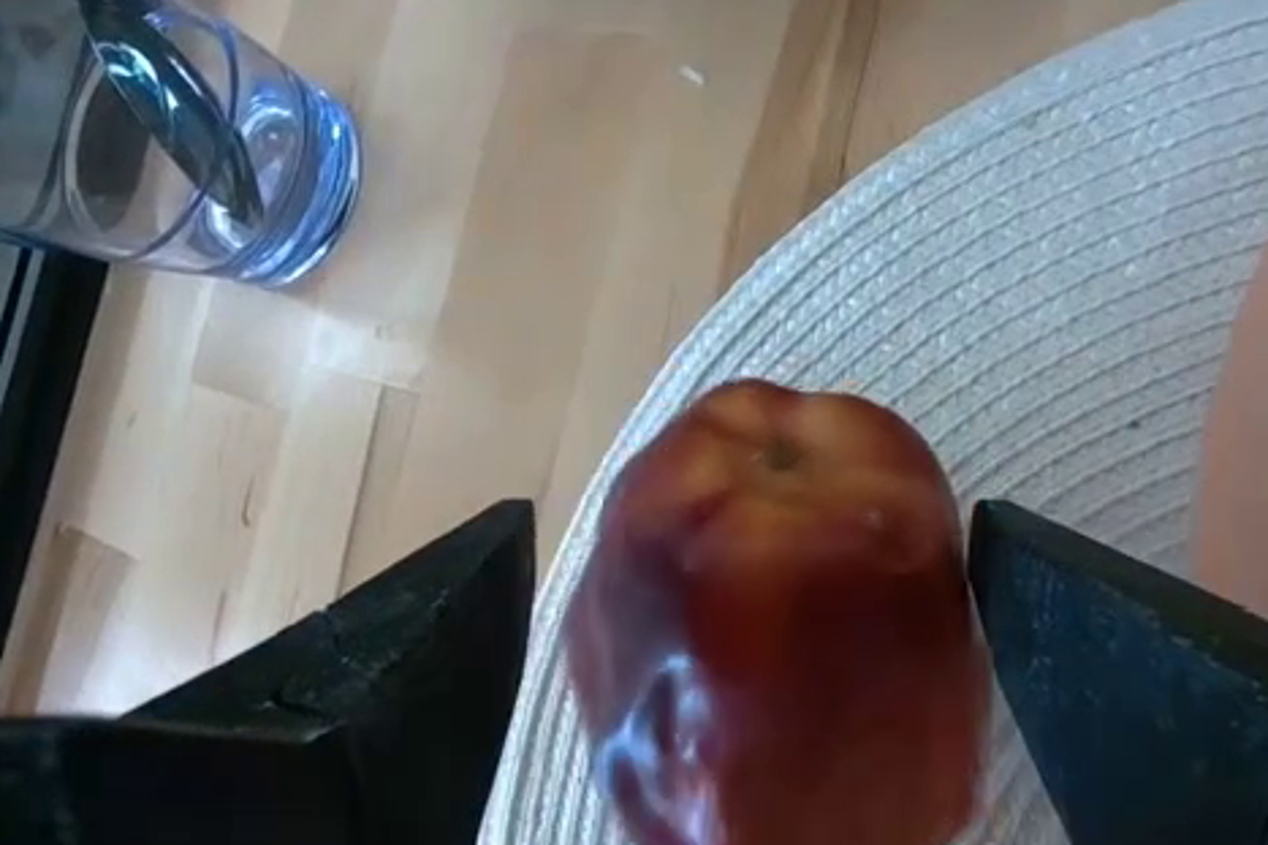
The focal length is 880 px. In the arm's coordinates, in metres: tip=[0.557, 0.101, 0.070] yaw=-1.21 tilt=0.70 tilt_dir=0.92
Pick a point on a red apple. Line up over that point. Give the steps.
Red apple: pixel (783, 618)
Spot straight below the gripper: (756, 536)
Error right in the picture ≈ 0.006 m
Error up in the picture ≈ -0.010 m
Picture right, in the arm's axes = (cos(yaw), sin(yaw)) = (cos(-1.21), sin(-1.21)) = (0.353, -0.936)
Picture up, in the arm's axes = (-sin(yaw), cos(yaw)) = (0.936, 0.353)
Move = error right × picture right + error up × picture up = 0.006 × (0.353, -0.936) + (-0.010) × (0.936, 0.353) = (-0.007, -0.009) m
New position = tip + move = (0.557, 0.101) + (-0.007, -0.009) = (0.550, 0.092) m
Distance to move = √((-0.007)² + (-0.009)²) = 0.011 m
Lined up already (within 0.02 m)? 0.011 < 0.02, so yes
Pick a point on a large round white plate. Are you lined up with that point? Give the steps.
Large round white plate: pixel (1076, 213)
Spot straight below the gripper: (756, 536)
Error right in the picture ≈ 0.042 m
Error up in the picture ≈ 0.060 m
Picture right, in the arm's axes = (cos(yaw), sin(yaw)) = (cos(-1.21), sin(-1.21)) = (0.353, -0.936)
Picture up, in the arm's axes = (-sin(yaw), cos(yaw)) = (0.936, 0.353)
Move = error right × picture right + error up × picture up = 0.042 × (0.353, -0.936) + 0.060 × (0.936, 0.353) = (0.071, -0.018) m
New position = tip + move = (0.557, 0.101) + (0.071, -0.018) = (0.628, 0.083) m
Distance to move = √(0.071² + (-0.018)²) = 0.073 m
Lined up (within 0.02 m)? 0.073 ≥ 0.02, so no
